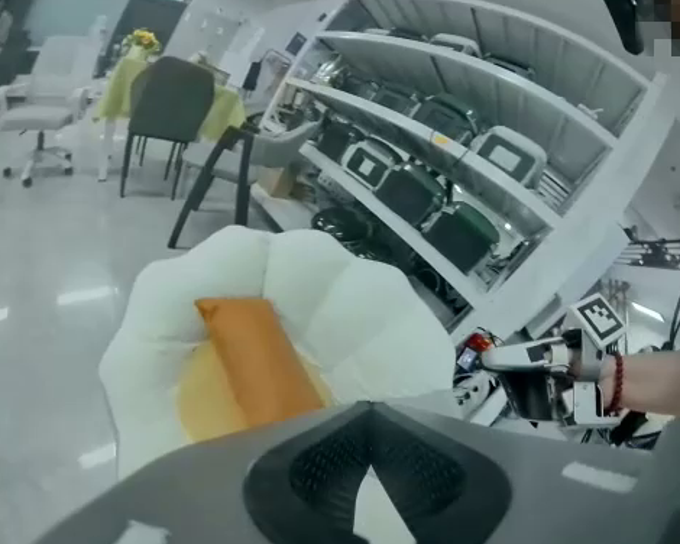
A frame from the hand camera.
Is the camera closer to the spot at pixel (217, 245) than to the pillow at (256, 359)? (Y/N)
N
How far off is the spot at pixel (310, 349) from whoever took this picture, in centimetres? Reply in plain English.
Measured from the camera, the spot at pixel (310, 349) is 62 centimetres away.
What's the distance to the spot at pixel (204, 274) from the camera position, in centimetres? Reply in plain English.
The z-distance from the camera to the spot at pixel (204, 274) is 50 centimetres.
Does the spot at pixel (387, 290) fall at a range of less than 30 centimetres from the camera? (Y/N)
N
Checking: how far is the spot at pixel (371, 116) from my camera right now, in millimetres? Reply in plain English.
Along the camera's viewing axis, the spot at pixel (371, 116) is 1059 millimetres out.
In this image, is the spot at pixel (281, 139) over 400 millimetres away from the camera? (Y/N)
Y
